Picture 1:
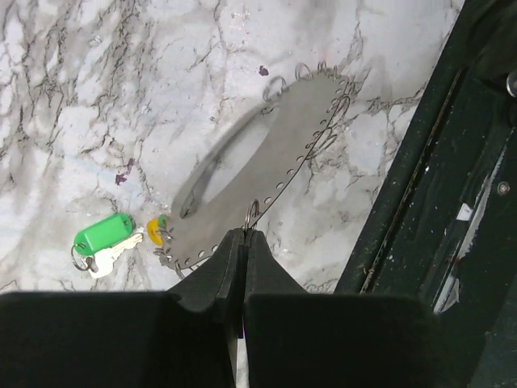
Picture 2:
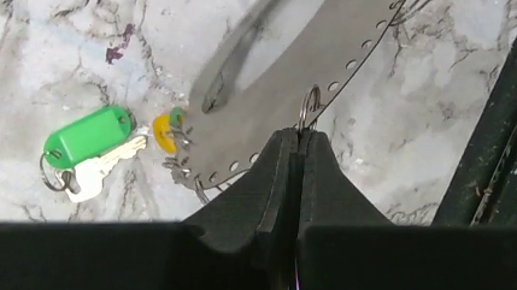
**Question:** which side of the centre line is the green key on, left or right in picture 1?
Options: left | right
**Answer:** left

